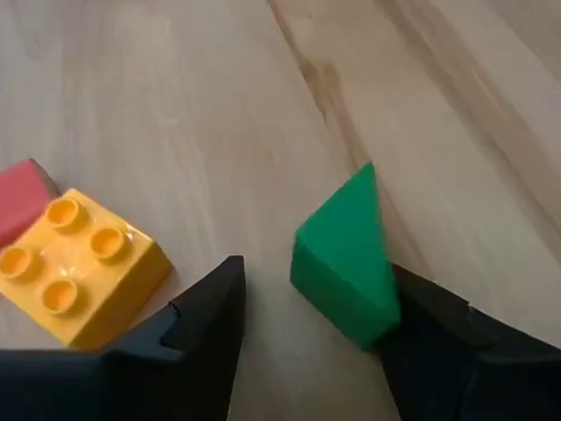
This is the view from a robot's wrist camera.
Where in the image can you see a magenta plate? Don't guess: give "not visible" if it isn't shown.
not visible
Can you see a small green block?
Yes
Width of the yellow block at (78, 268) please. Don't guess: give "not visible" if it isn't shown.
1.5 inches
